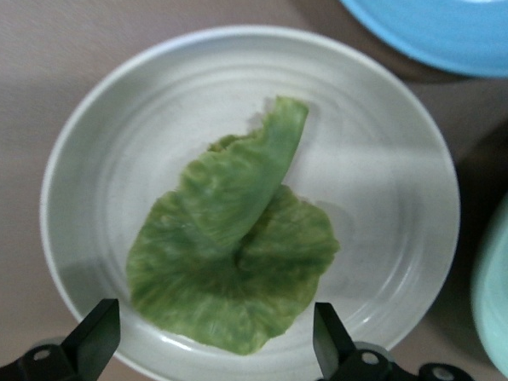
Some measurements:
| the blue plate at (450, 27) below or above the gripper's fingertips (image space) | Above |
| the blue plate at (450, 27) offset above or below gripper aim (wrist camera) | Up: 13.2 centimetres |
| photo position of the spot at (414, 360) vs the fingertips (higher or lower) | Lower |
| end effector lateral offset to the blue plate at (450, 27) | Right: 9.8 centimetres |
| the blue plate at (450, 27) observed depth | 13.5 centimetres |
